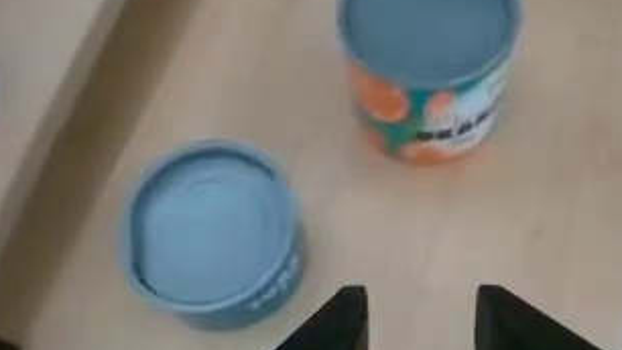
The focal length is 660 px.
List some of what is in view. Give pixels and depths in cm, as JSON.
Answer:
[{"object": "blue-topped tin can", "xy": [210, 228], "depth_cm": 23.8}]

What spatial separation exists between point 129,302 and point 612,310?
0.604ft

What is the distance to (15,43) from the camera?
266 millimetres

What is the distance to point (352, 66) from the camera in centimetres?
23.4

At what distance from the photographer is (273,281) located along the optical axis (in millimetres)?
230

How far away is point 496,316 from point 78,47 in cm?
21.7

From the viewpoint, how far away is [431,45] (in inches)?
9.15

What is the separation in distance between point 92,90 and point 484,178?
0.587 ft

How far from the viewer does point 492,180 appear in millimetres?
262

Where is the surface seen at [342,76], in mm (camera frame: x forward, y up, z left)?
(293, 43, -14)

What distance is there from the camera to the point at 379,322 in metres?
0.244

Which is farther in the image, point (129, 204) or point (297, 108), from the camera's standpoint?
point (297, 108)

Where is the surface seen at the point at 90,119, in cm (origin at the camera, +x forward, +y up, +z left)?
(30.0, 2.5, 9.7)

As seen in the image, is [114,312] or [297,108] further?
[297,108]

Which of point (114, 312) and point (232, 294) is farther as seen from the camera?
point (114, 312)

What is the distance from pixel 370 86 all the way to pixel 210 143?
62 mm

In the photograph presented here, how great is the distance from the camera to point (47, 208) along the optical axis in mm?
284

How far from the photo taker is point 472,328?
0.238 m
